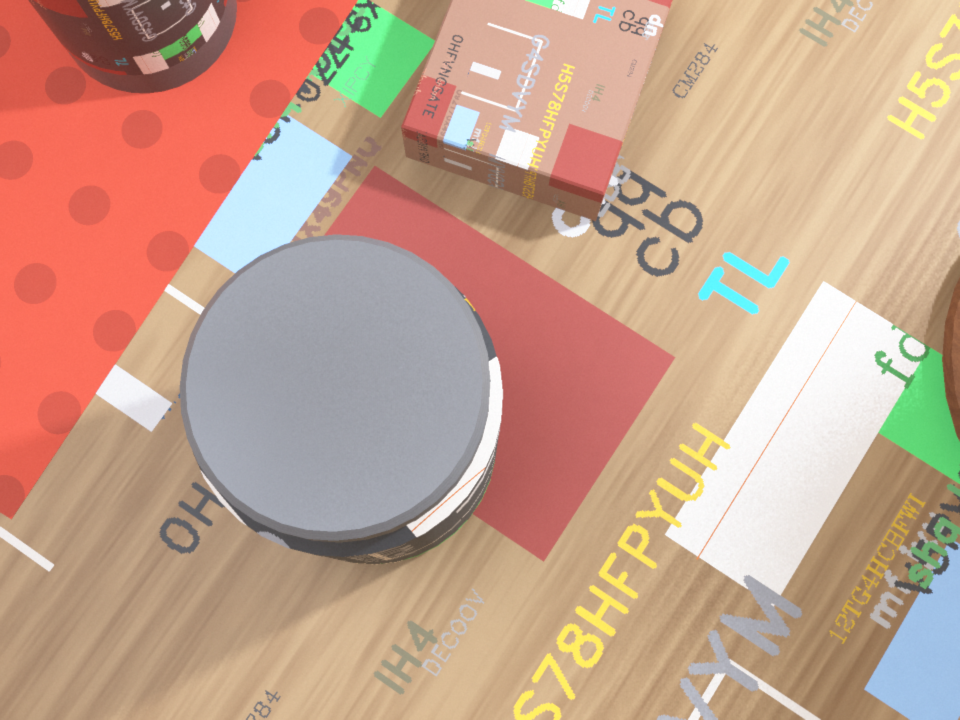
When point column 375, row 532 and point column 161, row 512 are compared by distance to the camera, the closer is point column 375, row 532.
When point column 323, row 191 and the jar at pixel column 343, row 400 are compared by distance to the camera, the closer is the jar at pixel column 343, row 400.
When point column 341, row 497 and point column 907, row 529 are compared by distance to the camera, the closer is point column 341, row 497.
